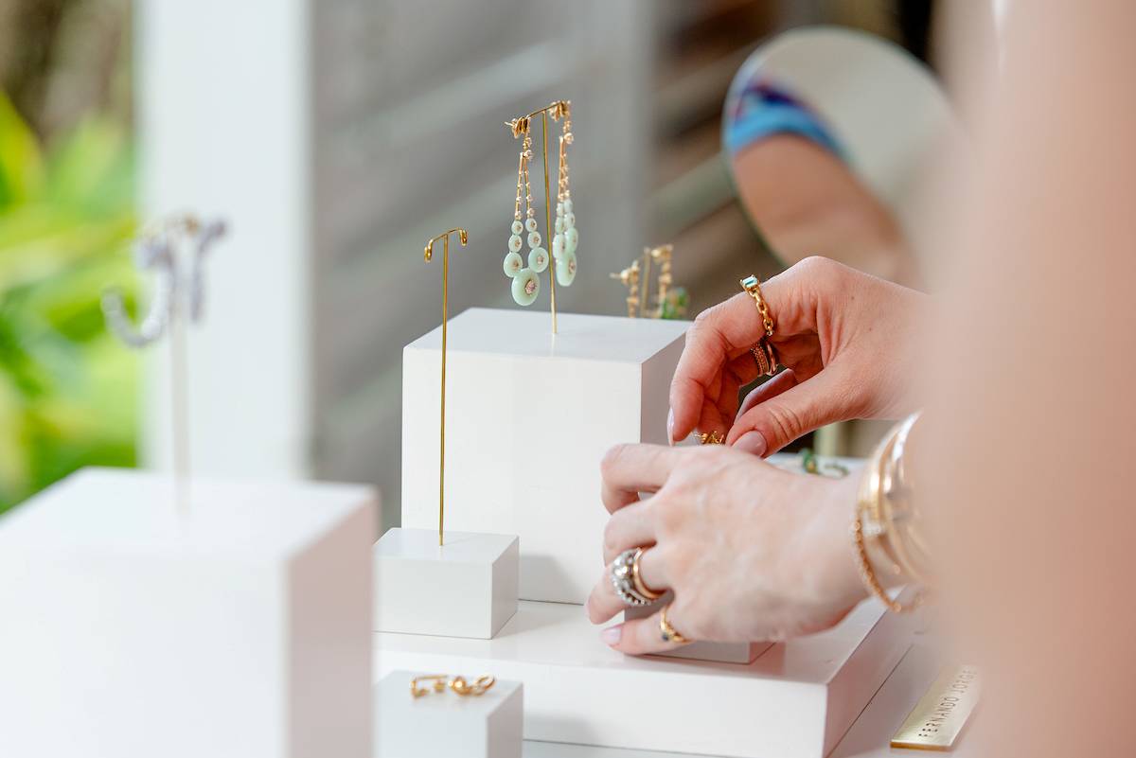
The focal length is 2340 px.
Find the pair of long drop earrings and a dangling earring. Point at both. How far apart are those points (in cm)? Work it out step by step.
Pair of long drop earrings: pixel (528, 225), depth ~ 98.9 cm
Dangling earring: pixel (563, 212), depth ~ 102.3 cm
Offset in the image plane ~ 1.7 cm
Depth offset = 102.3 - 98.9 = 3.4 cm
Straight-line distance = sqrt(offset in the image plane**2 + depth offset**2) = sqrt(1.7**2 + 3.4**2) = 3.8 cm
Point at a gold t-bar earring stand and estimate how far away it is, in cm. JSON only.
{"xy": [445, 318], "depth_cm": 97.6}
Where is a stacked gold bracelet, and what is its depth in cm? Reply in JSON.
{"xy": [891, 522], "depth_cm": 74.4}
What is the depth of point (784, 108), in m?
1.34
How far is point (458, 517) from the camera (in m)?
0.95
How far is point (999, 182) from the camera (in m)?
0.67
